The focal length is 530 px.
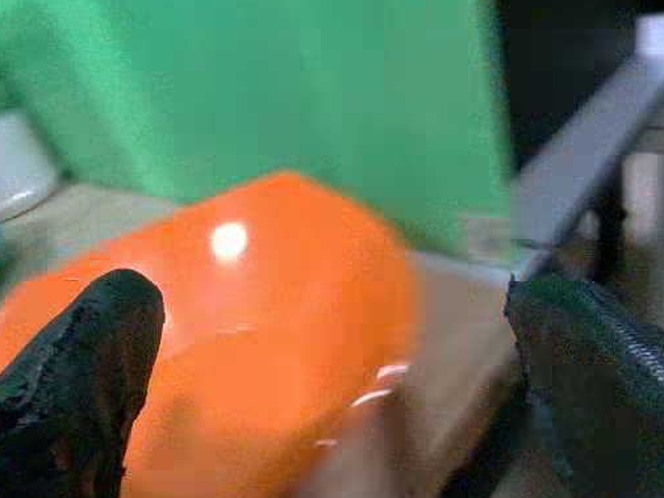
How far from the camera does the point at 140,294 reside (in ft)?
0.289

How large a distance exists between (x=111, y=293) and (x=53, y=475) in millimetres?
29

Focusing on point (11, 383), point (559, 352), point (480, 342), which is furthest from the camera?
point (480, 342)

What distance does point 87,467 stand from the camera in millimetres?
67

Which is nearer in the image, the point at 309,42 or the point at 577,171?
the point at 309,42

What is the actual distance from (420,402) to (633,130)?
0.235 m

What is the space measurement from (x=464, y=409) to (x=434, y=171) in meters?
0.096

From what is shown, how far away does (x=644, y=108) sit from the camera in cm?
34.8

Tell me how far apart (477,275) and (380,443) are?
0.094 m

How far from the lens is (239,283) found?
0.827 ft

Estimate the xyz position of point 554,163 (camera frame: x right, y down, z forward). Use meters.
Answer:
(0.127, -0.049, 0.314)

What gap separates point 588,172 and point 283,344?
0.637 feet

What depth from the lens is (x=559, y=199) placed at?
0.285 m

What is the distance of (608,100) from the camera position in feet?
1.197

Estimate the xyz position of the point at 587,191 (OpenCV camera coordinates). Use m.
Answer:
(0.134, -0.030, 0.289)

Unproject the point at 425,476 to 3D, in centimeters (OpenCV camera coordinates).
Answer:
(3.2, 7.9, 18.5)

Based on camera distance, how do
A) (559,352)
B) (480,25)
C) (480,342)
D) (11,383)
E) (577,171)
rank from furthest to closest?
(577,171), (480,342), (480,25), (559,352), (11,383)

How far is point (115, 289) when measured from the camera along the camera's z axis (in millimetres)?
83

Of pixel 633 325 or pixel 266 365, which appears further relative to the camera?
pixel 266 365

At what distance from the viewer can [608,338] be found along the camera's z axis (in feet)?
0.243

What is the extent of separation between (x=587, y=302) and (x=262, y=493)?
0.287 feet

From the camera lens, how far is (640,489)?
68 millimetres

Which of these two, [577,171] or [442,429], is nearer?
[442,429]
